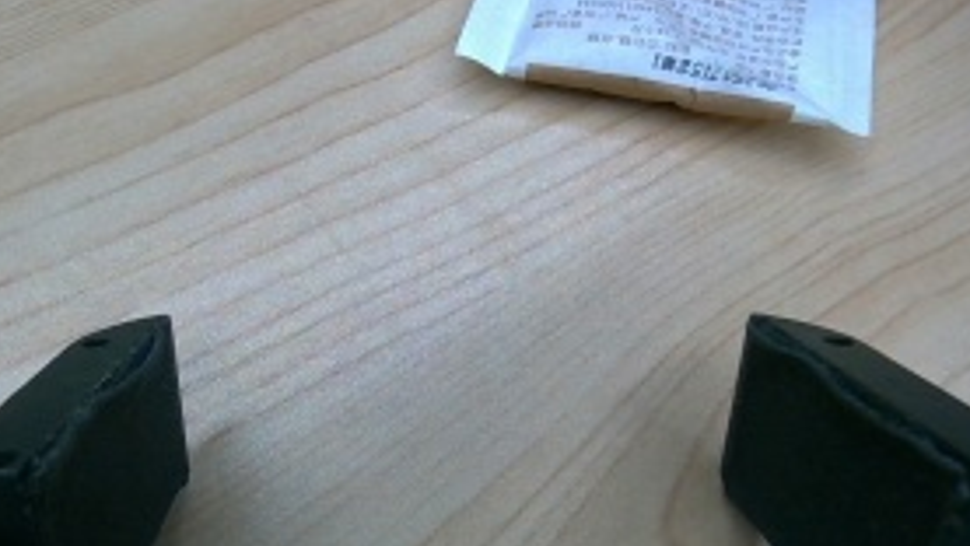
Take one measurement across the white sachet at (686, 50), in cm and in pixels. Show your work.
True span: about 6.9 cm
Endpoints: (456, 50), (873, 50)
Span in pixels = 873 - 456 = 417 px
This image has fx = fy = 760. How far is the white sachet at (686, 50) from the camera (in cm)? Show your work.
Depth = focal length * true span / span in pixels = 760 * 6.9 / 417 = 12.6 cm
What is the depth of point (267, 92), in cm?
13.1
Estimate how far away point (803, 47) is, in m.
0.126
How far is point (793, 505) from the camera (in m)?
0.077
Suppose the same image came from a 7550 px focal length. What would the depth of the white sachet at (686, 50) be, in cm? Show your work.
Depth = focal length * true span / span in pixels = 7550 * 6.9 / 417 = 124.9 cm
